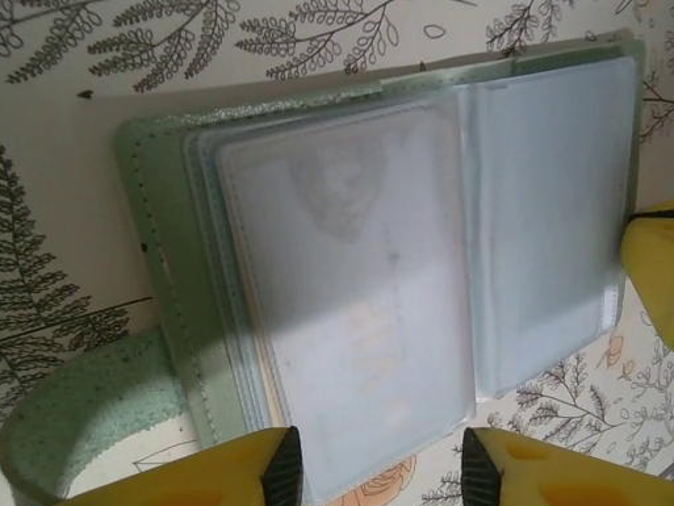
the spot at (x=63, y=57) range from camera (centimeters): 8.9
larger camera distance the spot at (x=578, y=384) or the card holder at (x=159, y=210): spot at (x=578, y=384)
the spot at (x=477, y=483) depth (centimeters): 8.1
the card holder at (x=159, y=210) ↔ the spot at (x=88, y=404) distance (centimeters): 4.1
